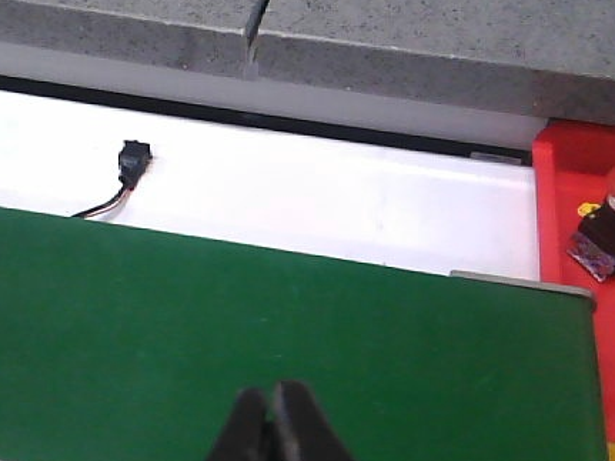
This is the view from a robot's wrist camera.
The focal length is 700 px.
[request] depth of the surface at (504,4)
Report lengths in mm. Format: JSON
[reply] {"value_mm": 529}
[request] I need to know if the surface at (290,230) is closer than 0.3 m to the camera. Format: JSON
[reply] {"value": false}
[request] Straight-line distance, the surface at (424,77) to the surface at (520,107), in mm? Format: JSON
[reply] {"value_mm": 71}
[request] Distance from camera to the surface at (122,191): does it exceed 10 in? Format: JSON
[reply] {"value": true}
